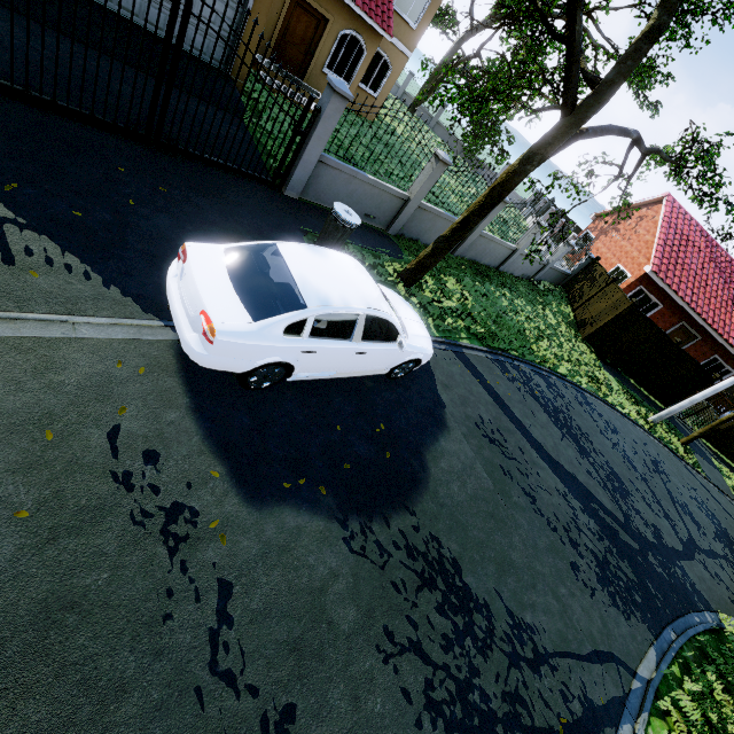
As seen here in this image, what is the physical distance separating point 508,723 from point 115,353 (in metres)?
5.99

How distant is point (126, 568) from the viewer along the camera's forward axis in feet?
9.87

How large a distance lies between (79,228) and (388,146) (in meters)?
16.6

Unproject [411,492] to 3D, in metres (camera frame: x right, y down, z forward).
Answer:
(0.64, 1.82, 5.32)

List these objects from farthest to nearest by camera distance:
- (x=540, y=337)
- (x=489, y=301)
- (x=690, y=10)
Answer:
(x=690, y=10)
(x=540, y=337)
(x=489, y=301)

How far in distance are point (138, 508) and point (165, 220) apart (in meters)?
4.42

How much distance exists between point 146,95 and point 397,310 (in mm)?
6850

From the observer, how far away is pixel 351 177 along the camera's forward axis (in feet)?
30.1

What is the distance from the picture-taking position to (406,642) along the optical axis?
3.96 meters

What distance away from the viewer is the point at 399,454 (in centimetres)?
568

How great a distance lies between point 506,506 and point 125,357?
6187 millimetres

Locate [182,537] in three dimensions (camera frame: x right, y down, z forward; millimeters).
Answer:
(-1689, 1563, 3367)

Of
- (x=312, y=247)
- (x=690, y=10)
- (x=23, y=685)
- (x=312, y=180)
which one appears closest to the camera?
(x=23, y=685)

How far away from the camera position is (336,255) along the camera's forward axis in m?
5.33

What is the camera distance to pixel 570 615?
5.70 metres

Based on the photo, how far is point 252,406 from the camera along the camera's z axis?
15.3ft

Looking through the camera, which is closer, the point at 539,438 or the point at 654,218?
the point at 539,438

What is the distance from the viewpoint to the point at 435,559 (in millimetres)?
4848

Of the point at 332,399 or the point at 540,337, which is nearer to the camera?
the point at 332,399

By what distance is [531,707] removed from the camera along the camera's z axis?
14.3 ft

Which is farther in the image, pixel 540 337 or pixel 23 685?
pixel 540 337

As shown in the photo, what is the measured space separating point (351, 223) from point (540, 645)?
7.52 metres

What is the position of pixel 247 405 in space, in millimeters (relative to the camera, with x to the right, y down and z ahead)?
(-1513, 485, 4633)
